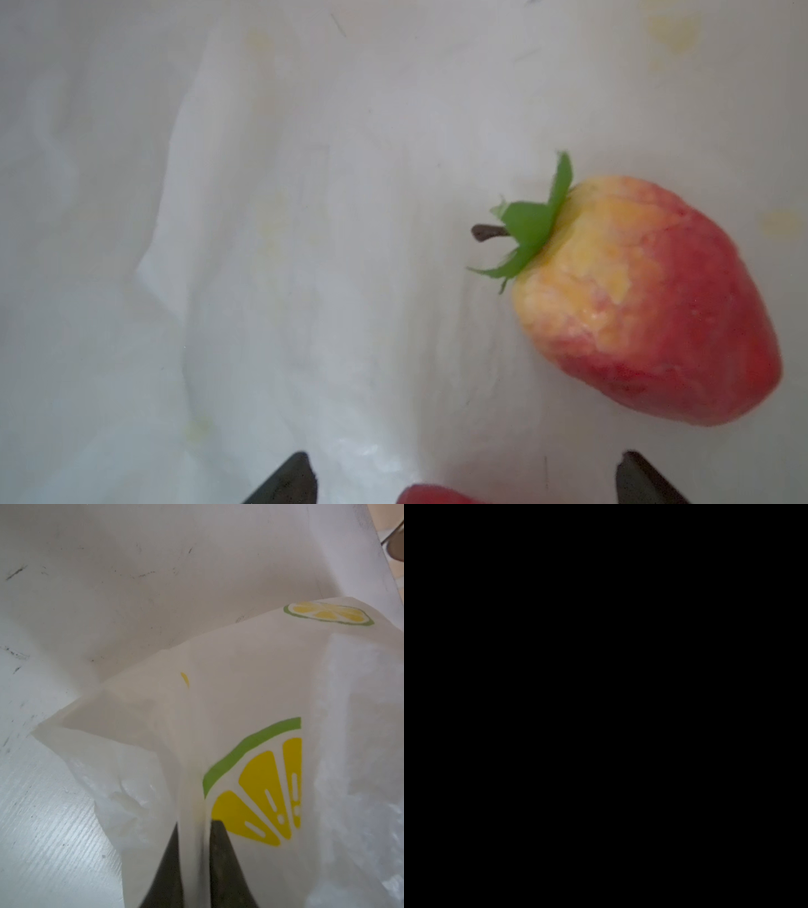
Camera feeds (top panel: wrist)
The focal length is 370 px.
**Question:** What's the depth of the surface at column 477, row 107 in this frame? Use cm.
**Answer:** approx. 15.2 centimeters

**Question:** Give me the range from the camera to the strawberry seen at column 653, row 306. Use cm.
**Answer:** approx. 7.8 centimeters

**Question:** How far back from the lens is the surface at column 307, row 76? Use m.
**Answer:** approx. 0.188 meters

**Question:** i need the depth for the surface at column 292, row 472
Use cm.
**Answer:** approx. 8.8 centimeters

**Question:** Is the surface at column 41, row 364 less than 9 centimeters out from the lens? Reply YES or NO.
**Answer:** NO

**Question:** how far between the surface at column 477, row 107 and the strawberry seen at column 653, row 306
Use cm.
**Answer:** approx. 10.4 centimeters

